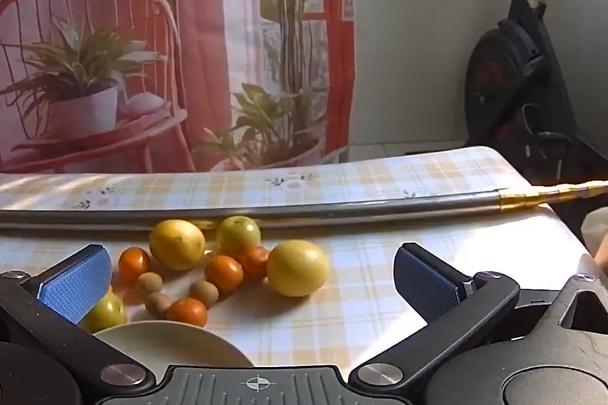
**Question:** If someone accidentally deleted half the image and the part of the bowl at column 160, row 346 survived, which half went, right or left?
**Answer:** right

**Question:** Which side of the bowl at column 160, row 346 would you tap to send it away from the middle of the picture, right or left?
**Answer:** right

